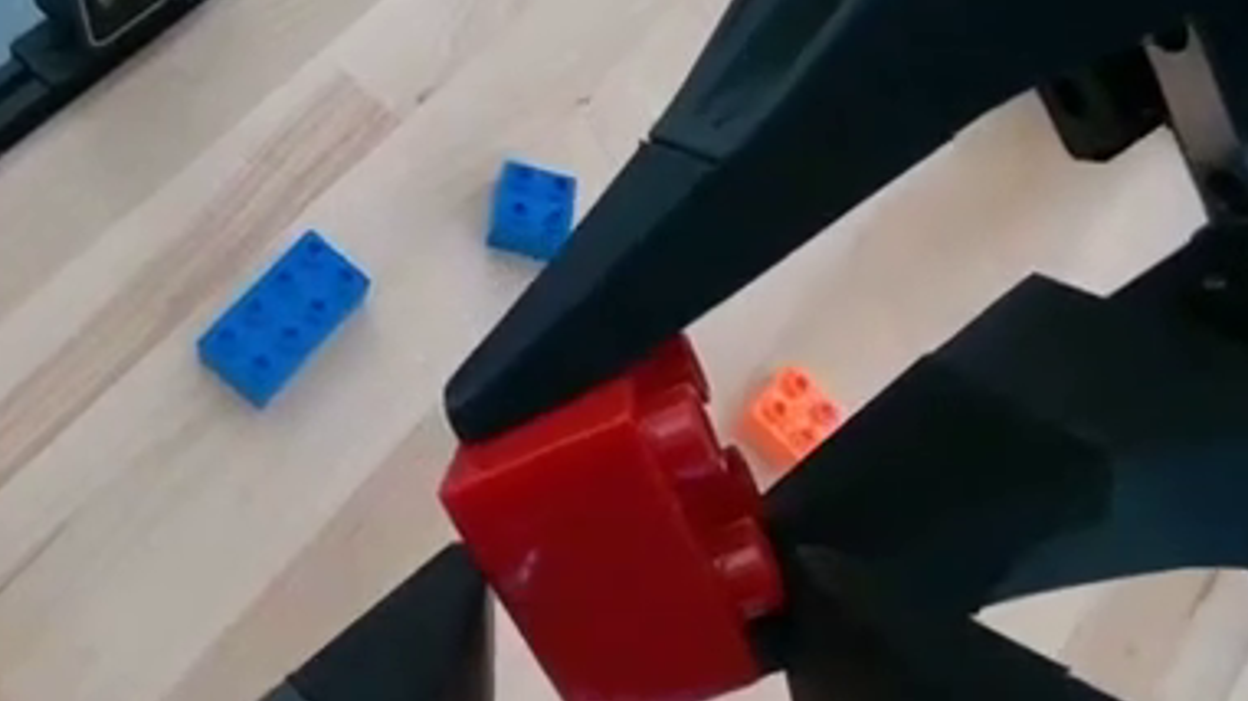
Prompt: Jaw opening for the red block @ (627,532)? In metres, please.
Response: 0.026

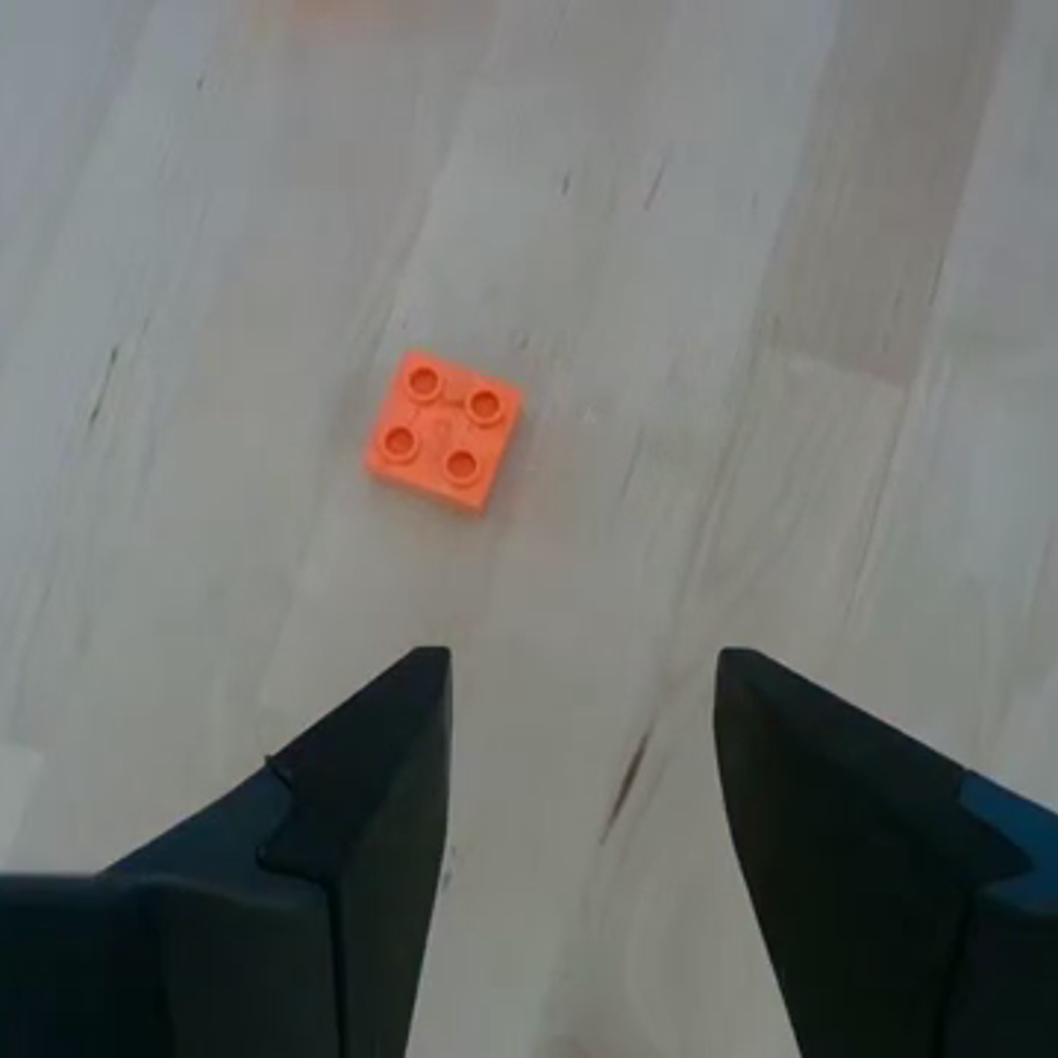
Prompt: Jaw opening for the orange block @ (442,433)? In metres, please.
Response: 0.032

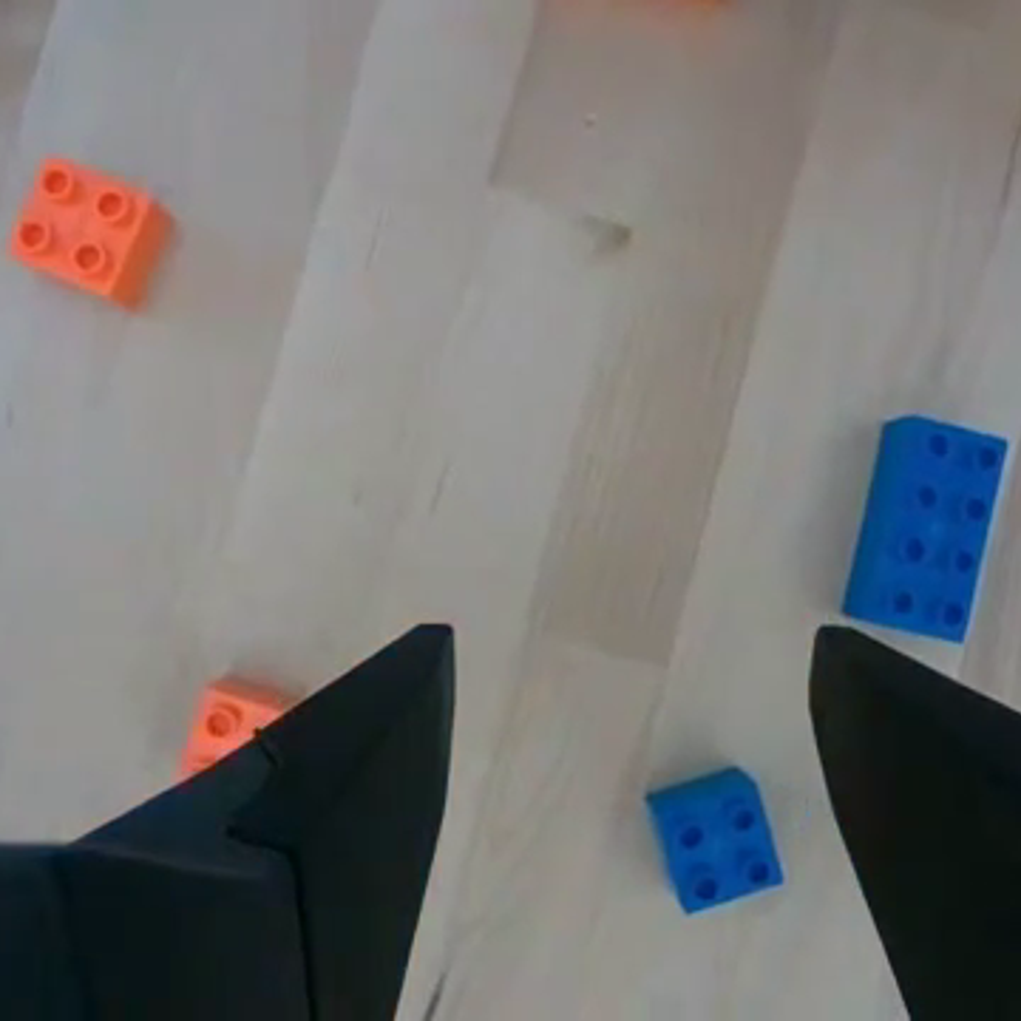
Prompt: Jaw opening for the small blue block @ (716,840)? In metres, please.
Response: 0.034

